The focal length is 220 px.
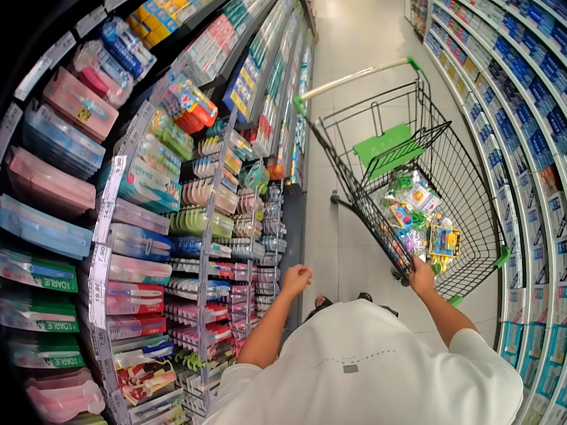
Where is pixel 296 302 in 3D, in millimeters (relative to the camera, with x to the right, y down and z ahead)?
(70, 539, 1219)

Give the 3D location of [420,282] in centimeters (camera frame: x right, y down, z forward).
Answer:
(36.4, 18.8, 47.8)

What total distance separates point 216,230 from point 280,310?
1.289 ft

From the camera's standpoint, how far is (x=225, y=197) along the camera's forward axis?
771 millimetres

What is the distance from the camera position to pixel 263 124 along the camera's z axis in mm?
949

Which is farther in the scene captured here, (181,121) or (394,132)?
(394,132)

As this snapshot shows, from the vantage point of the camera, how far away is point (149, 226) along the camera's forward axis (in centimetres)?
48.7

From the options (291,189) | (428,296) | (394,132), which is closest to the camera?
(428,296)

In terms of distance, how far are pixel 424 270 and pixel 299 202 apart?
1.001m

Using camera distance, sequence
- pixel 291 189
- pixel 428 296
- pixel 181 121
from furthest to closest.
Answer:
1. pixel 291 189
2. pixel 181 121
3. pixel 428 296

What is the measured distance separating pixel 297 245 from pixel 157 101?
114.0 cm

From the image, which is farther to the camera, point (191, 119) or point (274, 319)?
point (191, 119)

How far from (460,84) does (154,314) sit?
2622 mm

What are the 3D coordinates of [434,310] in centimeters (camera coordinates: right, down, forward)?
(36.0, 24.0, 39.4)

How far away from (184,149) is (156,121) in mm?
139

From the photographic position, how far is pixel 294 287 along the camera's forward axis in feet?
1.810

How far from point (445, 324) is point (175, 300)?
116.4 centimetres

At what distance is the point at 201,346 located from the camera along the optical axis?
47.8cm

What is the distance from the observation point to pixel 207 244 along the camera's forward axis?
0.562m

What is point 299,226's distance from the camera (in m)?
1.409

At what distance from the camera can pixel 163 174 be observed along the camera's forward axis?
49.8 cm

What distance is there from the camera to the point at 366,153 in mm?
777

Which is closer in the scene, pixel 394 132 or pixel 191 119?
pixel 191 119
